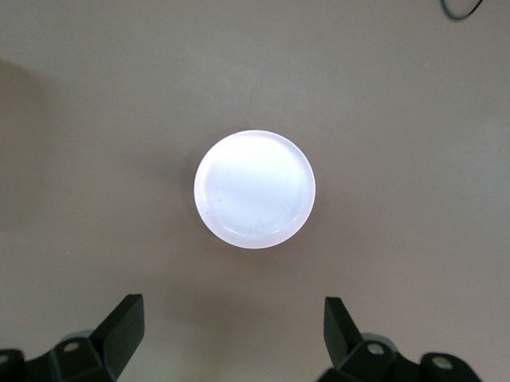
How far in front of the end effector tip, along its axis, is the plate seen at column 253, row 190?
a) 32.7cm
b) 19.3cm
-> a) 32.7cm
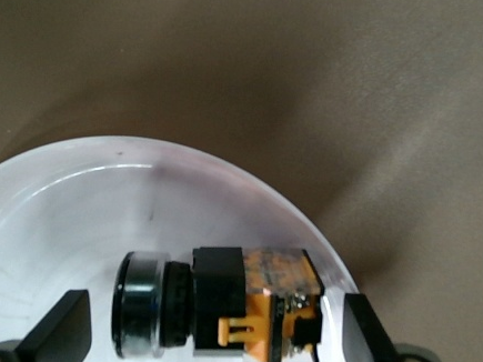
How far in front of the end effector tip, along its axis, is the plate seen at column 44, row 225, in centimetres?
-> 1.1cm.
